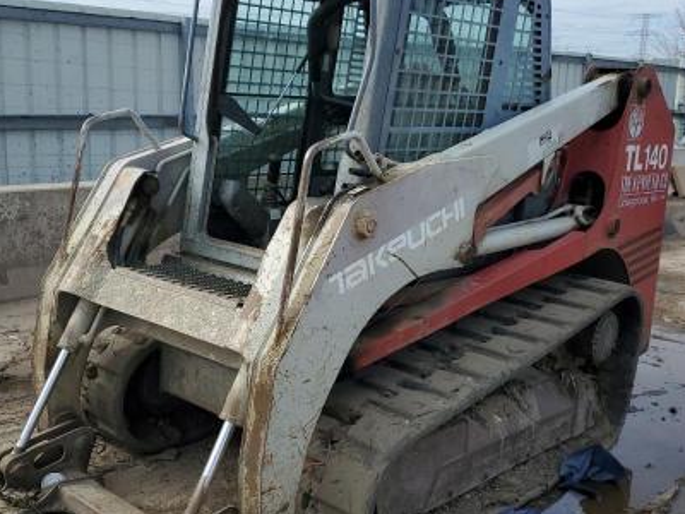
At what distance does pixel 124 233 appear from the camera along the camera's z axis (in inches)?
169

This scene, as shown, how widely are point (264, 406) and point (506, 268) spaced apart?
1495mm

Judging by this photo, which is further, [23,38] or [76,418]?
[23,38]

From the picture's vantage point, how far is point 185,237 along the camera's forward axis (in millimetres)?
4513

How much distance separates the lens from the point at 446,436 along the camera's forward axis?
3.80 m

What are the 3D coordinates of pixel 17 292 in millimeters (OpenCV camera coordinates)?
(-2508, 271, 7226)

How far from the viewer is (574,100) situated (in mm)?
4492

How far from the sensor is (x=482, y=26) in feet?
14.0

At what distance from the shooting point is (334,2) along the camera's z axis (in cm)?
445

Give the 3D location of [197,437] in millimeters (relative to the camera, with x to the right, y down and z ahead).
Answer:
(-721, 900, 4688)

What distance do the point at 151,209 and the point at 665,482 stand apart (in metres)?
2.82

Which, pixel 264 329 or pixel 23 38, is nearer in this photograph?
pixel 264 329

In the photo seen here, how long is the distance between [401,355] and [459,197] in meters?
0.69

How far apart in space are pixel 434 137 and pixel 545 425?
4.68ft

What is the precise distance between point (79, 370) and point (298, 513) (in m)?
1.35

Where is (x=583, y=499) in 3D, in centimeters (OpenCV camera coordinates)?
(111, 112, 443)

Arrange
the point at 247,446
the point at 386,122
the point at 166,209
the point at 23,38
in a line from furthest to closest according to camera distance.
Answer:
1. the point at 23,38
2. the point at 166,209
3. the point at 386,122
4. the point at 247,446

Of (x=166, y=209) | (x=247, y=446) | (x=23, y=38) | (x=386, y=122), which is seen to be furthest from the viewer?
(x=23, y=38)

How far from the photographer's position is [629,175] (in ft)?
16.3

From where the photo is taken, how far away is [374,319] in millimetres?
3718

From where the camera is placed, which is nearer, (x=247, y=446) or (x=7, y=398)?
(x=247, y=446)

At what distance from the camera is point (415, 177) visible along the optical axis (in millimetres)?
3532

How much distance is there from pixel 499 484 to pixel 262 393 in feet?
5.01
